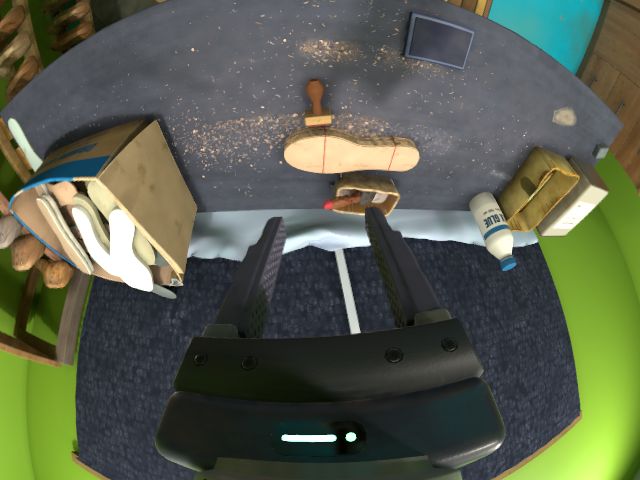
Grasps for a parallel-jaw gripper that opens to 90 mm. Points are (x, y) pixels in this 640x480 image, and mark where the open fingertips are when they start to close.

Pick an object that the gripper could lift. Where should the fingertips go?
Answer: [[433, 68], [446, 12]]

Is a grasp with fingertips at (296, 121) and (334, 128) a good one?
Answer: No

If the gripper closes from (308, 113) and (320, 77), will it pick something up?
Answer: No

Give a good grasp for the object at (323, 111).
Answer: [[301, 98], [328, 100]]

